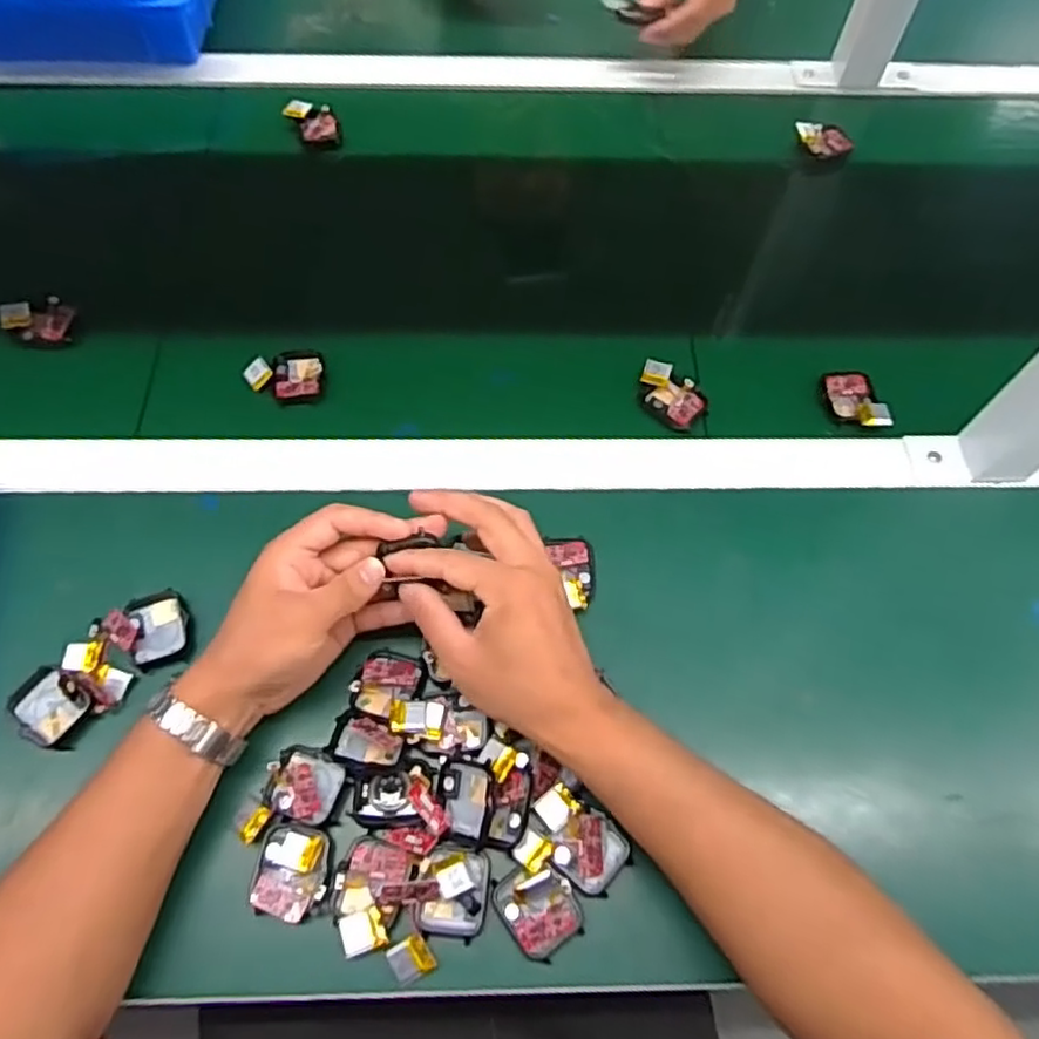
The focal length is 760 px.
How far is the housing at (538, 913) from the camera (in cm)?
41.0
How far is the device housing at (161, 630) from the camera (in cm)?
47.8
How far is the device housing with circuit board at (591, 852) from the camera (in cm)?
42.3
